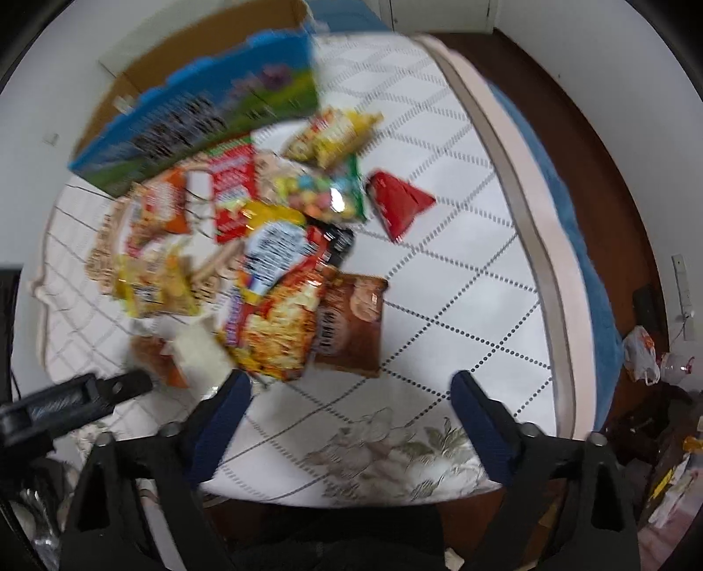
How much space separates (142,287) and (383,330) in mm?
298

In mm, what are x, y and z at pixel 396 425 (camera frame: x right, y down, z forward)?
(44, 113, 222)

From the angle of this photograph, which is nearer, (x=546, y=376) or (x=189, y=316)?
(x=546, y=376)

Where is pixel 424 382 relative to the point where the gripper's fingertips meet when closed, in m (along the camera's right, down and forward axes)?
(0.066, 0.037, 0.096)

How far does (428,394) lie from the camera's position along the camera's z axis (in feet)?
0.730

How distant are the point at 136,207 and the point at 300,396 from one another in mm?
320

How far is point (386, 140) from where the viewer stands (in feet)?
0.870

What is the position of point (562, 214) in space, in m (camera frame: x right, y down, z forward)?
(0.252, -0.100, 0.232)

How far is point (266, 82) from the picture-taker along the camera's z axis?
0.668 feet

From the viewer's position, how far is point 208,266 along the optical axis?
0.282 m

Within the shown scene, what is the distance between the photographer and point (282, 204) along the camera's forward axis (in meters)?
0.266

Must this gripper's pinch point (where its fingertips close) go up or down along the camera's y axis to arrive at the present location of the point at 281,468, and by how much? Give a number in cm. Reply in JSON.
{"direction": "down", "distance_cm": 13.4}

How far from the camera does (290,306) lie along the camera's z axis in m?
0.243

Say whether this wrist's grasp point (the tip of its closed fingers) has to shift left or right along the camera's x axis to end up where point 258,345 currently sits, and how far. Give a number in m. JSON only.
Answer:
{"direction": "left", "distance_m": 0.088}

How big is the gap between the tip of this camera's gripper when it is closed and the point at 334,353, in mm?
114

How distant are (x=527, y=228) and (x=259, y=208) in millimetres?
284

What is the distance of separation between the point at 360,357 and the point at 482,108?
13.28 inches

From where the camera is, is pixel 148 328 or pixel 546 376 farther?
pixel 148 328

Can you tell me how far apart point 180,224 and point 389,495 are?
38.1 centimetres

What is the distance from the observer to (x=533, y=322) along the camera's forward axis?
0.703ft

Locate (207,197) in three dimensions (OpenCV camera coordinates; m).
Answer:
(-0.170, -0.123, 0.281)

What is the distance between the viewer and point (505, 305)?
0.729 feet

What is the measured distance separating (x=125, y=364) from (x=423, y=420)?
414 mm

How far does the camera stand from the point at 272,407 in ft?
0.800
